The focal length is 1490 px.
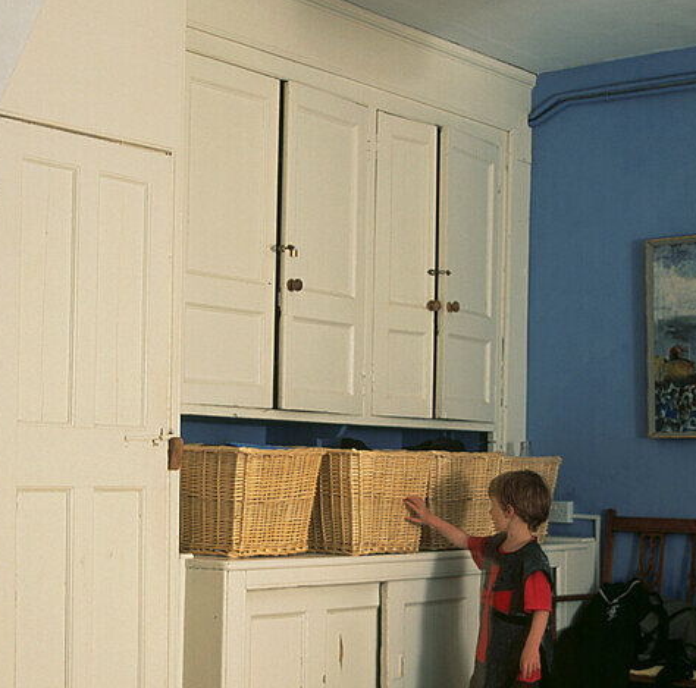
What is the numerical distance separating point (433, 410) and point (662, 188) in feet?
4.50

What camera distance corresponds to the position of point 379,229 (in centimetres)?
578

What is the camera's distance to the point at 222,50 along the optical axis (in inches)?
204

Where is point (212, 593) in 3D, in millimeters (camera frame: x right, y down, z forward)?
(-419, 771, 4582)

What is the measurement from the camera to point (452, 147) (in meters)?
6.17

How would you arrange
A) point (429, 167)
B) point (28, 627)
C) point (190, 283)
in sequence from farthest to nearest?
point (429, 167) → point (190, 283) → point (28, 627)

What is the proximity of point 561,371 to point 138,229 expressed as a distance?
8.21 feet

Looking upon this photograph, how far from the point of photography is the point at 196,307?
5017mm

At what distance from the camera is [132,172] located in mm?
4607

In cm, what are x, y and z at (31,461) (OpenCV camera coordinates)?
(-90, 34, 426)

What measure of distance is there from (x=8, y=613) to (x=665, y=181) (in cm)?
344

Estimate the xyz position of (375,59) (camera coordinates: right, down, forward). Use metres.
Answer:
(0.11, -1.08, 5.78)

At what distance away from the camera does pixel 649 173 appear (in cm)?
634

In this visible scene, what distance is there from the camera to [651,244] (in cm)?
625

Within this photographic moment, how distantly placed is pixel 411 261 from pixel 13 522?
7.45 feet

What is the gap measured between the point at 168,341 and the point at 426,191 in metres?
1.71

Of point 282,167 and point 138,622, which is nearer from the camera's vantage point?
point 138,622

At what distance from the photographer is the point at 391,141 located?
586cm

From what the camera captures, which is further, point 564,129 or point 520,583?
point 564,129

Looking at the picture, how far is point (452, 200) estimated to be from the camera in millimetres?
6161

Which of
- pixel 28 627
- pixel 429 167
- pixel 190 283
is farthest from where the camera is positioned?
pixel 429 167

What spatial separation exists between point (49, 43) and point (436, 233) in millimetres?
2155

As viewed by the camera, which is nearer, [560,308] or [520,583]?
[520,583]
